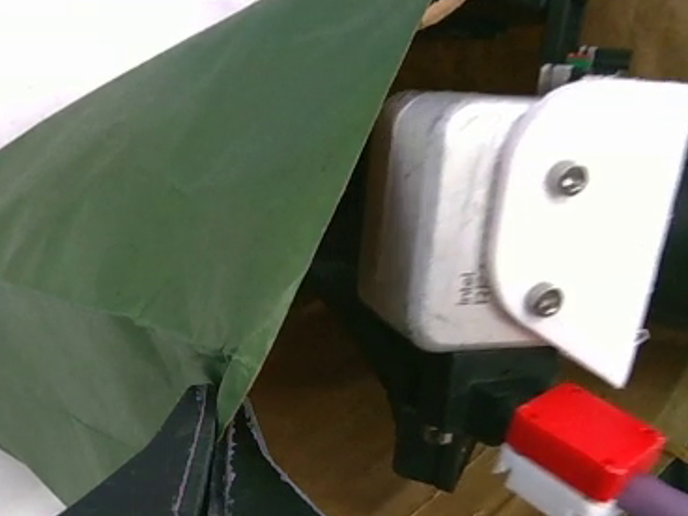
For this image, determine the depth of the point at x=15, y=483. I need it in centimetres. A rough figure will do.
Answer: 34
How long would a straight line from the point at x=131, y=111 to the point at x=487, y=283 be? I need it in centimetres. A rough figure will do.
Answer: 11
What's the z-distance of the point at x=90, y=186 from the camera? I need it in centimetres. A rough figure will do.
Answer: 17
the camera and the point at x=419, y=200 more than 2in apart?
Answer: Yes.
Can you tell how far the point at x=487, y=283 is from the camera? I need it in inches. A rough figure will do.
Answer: 5
